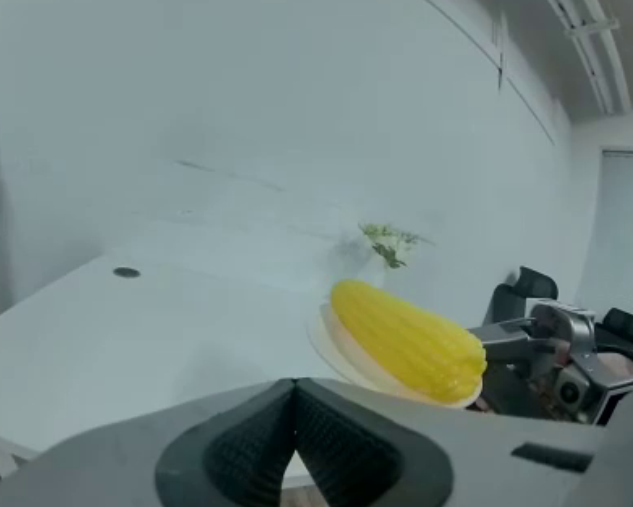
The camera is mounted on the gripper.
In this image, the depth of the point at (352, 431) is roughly 2.7 in.
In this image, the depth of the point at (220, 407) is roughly 2.9 in.
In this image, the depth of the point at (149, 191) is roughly 23.5 in.
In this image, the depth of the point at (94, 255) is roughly 22.1 in.
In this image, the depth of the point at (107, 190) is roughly 21.6 in.
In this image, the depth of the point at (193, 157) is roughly 24.7 in.
